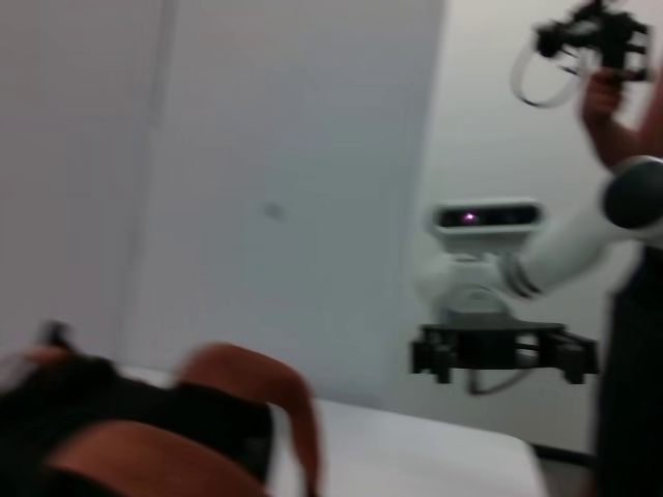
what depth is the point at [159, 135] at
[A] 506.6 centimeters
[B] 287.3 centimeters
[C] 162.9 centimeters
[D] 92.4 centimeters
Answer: [D] 92.4 centimeters
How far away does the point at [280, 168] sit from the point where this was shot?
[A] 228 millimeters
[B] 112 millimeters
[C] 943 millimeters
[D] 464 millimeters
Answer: [C] 943 millimeters
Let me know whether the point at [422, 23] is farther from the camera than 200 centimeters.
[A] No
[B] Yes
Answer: [A] No
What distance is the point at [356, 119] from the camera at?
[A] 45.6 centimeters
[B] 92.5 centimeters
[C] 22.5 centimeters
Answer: [B] 92.5 centimeters
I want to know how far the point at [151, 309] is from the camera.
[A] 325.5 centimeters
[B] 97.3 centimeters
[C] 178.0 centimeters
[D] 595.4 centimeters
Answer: [B] 97.3 centimeters
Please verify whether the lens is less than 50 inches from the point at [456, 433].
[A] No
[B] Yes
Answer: [B] Yes
